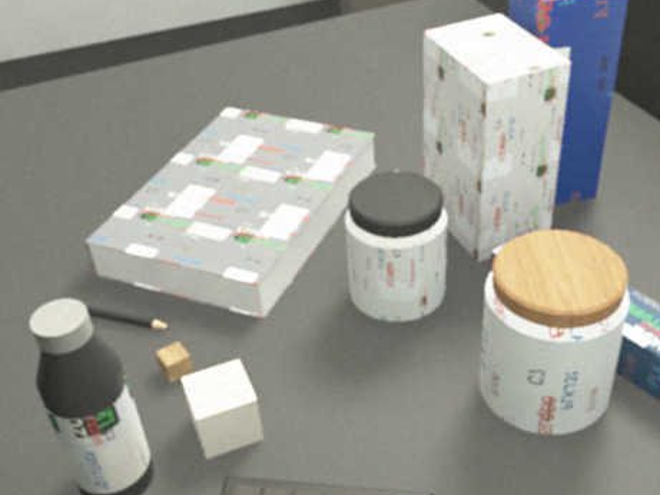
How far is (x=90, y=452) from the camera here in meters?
0.508

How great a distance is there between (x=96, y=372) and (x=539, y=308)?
0.255 meters

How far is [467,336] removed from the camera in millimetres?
639

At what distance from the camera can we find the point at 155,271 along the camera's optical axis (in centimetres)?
69.4

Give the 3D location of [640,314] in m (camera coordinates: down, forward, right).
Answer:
(0.047, 0.589, 0.218)

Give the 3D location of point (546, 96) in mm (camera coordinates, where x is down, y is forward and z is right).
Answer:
(-112, 635, 161)

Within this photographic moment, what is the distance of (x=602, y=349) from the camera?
51.3 centimetres

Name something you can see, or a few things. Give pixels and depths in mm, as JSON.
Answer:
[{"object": "cube", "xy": [222, 408], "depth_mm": 547}, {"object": "bottle", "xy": [90, 407], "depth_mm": 487}]

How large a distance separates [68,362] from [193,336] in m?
0.189

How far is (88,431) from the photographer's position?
0.496m

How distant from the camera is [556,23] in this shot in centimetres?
65.8

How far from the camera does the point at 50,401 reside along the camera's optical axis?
0.484 meters

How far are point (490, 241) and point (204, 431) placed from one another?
0.287 metres

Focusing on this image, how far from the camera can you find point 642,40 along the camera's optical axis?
1.065m
